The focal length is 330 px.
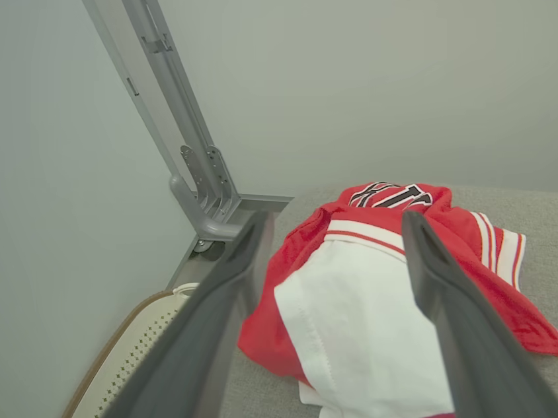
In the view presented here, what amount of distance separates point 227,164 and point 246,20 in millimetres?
330

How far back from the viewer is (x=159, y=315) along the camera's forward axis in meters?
0.642

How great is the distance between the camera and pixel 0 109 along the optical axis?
447mm

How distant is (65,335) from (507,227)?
620mm

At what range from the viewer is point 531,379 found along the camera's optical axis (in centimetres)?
5.4

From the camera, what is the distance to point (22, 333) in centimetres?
46.8

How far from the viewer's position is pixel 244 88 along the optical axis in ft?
2.057

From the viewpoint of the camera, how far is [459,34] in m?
0.457

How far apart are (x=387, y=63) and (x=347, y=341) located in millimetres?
482

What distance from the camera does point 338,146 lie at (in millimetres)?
662

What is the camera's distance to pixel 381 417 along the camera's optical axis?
0.182 m

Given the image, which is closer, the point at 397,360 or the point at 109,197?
the point at 397,360

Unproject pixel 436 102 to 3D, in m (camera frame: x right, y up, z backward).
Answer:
(0.277, 0.190, -0.538)

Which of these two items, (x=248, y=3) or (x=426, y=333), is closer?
(x=426, y=333)

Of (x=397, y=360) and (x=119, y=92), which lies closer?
(x=397, y=360)

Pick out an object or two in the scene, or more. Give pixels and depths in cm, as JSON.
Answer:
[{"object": "pale perforated basket", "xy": [121, 359], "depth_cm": 57.8}]

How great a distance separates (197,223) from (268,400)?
0.588 meters

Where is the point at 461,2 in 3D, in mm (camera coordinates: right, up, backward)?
(264, 301, -429)
